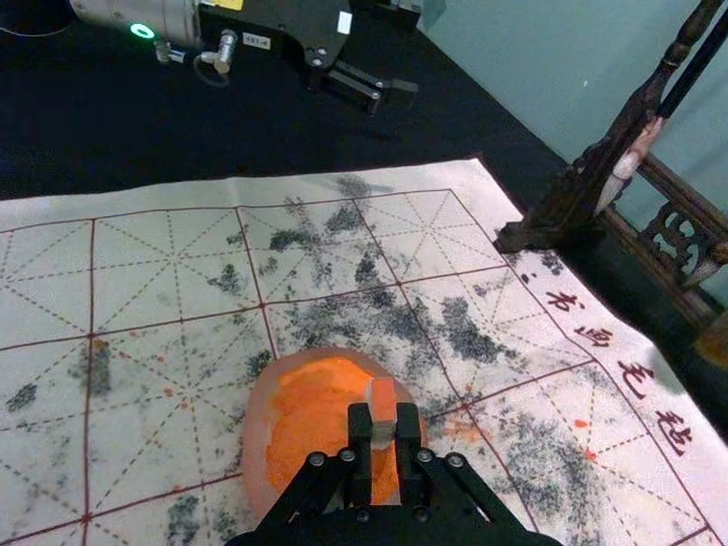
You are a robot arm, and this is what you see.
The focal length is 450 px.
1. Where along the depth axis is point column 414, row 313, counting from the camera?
307 millimeters
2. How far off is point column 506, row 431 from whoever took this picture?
251 millimeters
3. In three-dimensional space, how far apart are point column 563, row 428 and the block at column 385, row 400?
157 millimeters
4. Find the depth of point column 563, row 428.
255 millimeters
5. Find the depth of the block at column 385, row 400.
150 millimeters
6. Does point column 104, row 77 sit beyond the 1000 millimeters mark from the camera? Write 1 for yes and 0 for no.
0
